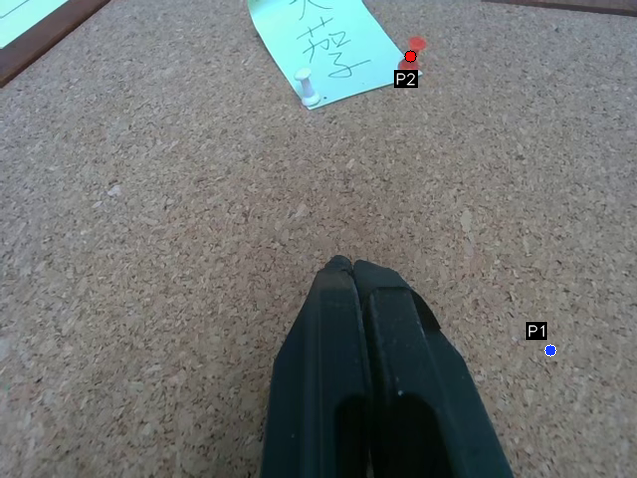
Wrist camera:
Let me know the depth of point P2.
6.4 inches
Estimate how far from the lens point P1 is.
3.7 inches
